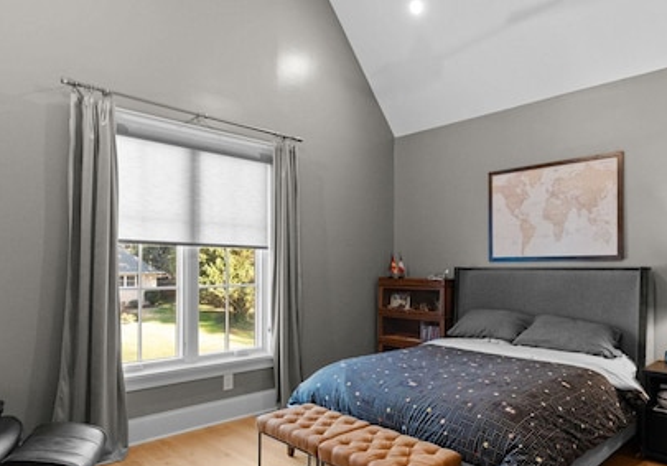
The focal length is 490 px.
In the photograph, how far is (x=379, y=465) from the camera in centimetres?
197

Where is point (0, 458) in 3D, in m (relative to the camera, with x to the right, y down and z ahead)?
(-1.49, 1.02, 2.17)

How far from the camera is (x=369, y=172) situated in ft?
16.7

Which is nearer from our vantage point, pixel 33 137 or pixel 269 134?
pixel 33 137

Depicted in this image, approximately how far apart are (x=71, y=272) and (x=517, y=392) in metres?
2.69

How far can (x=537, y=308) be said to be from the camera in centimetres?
398

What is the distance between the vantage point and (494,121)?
457cm

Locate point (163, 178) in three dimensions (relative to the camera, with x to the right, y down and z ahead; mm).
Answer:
(-1217, -377, 3629)

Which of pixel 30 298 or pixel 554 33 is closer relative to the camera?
pixel 30 298

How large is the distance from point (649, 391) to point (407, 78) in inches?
133

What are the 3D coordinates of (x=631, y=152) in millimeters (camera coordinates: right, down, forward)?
(2271, -604, 3707)

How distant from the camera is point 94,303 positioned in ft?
10.1

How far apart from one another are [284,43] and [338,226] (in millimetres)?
1664

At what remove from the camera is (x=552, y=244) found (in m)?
4.07

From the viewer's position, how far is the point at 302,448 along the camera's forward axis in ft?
7.65

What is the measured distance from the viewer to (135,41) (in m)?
3.53

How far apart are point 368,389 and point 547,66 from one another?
3048mm

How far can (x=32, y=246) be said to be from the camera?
301 cm

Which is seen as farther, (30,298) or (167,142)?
(167,142)

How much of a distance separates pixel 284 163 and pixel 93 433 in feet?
8.09

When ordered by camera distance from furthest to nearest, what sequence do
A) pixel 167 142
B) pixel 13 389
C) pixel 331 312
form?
pixel 331 312 > pixel 167 142 > pixel 13 389

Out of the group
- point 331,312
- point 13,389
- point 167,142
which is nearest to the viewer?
point 13,389

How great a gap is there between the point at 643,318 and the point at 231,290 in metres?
3.17
